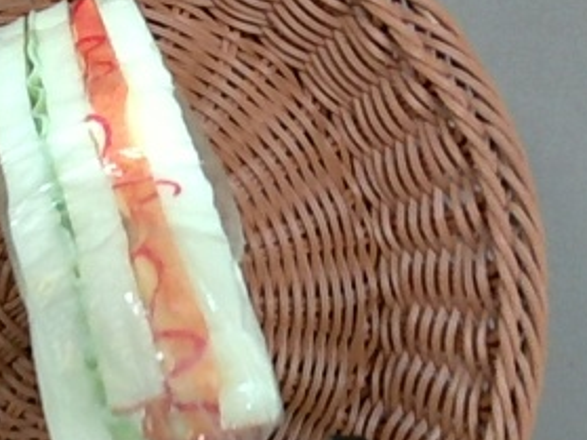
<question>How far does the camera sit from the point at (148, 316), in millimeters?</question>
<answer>172mm.</answer>
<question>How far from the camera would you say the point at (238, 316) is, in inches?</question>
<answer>7in.</answer>
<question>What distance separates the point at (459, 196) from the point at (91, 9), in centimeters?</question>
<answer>12cm.</answer>
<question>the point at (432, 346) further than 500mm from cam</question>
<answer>No.</answer>
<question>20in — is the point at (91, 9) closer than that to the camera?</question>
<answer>Yes.</answer>
